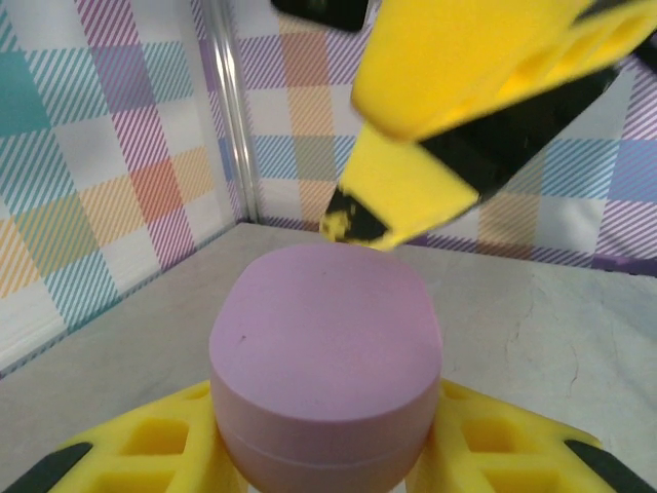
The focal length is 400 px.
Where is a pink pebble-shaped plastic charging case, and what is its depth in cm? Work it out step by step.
Location: (326, 344)
Edge pixels: (213, 368), (439, 368)
Size in the image = 439 − 213 = 226 px
Real size ≈ 3.3 cm
Depth = focal length × real size / size in the image = 400 × 3.3 / 226 = 5.8 cm
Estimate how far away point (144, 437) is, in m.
0.065
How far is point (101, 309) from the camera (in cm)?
60.1
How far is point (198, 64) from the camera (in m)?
0.722
